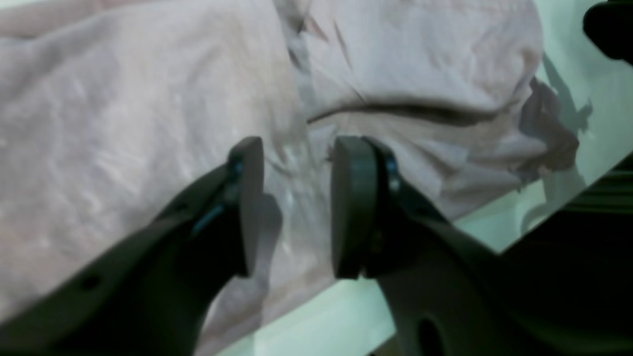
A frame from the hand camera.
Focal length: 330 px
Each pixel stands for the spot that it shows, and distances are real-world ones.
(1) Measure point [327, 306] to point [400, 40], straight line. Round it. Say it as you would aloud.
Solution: nineteen centimetres
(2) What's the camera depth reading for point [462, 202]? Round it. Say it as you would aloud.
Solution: twenty-five centimetres
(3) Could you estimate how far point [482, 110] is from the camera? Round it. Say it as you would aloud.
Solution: twenty-three centimetres
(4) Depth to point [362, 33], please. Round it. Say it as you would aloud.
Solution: twenty centimetres
